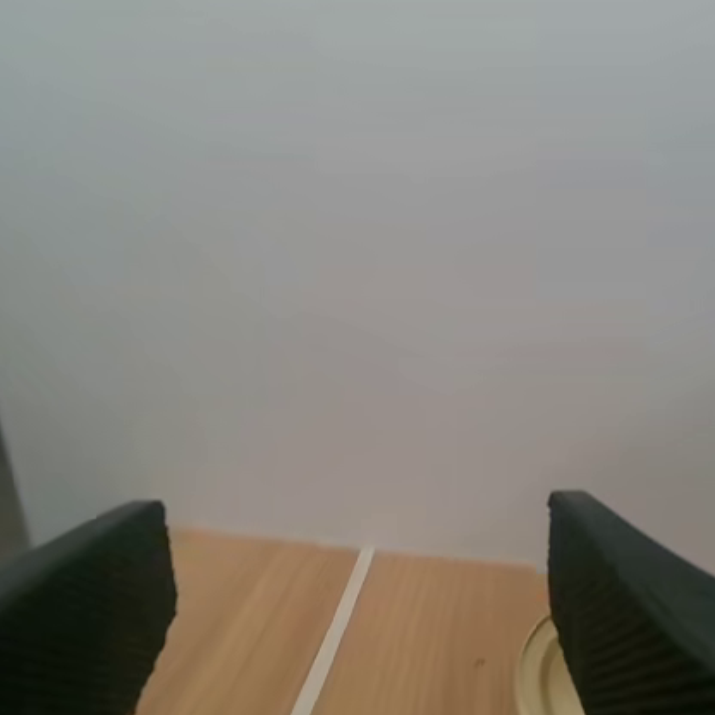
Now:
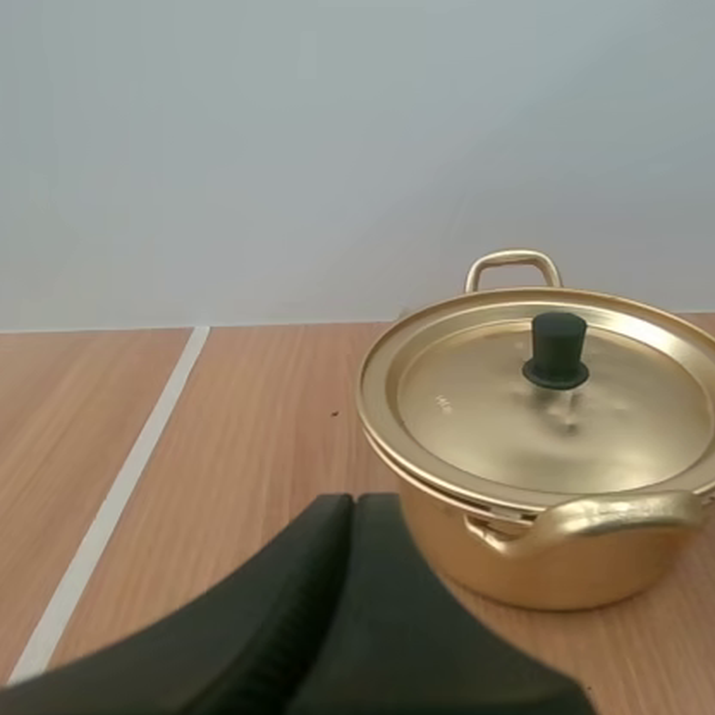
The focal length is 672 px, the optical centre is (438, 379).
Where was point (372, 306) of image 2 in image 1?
[515, 552]
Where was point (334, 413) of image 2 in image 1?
[477, 662]
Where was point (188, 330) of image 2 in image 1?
[356, 551]
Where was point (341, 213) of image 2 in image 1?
[499, 475]
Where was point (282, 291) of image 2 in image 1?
[440, 530]
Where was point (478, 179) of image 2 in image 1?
[621, 461]
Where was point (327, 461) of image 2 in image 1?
[471, 713]
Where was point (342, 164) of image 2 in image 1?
[507, 438]
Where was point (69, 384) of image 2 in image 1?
[259, 593]
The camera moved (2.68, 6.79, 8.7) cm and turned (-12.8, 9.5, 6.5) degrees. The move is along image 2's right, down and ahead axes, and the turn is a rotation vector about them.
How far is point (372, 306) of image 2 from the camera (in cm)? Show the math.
Match in image 1: (515, 552)
Lens distortion: small
With the camera's turn undone = (515, 552) rotated by (12.8, -9.5, -6.5) degrees = (412, 394)
Parallax in y = 394 - 306 = 88 px
Pixels from centre = 394 - 379 = 15 px
Depth = (focal length * move down - pixels from centre * move ahead) / parallax = (672 * 6.79 - 15 * 8.7) / 88 = (4562.88 - 130.5) / 88 = 4432.38 / 88 = 50.4 cm
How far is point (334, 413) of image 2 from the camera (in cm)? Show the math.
Match in image 1: (477, 662)
Lens distortion: small
With the camera's turn undone = (477, 662) rotated by (12.8, -9.5, -6.5) degrees = (388, 499)
Parallax in y = 499 - 413 = 86 px
Pixels from centre = 499 - 379 = 120 px
Depth = (focal length * move down - pixels from centre * move ahead) / parallax = (672 * 6.79 - 120 * 8.7) / 86 = (4562.88 - 1044) / 86 = 3518.88 / 86 = 40.9 cm
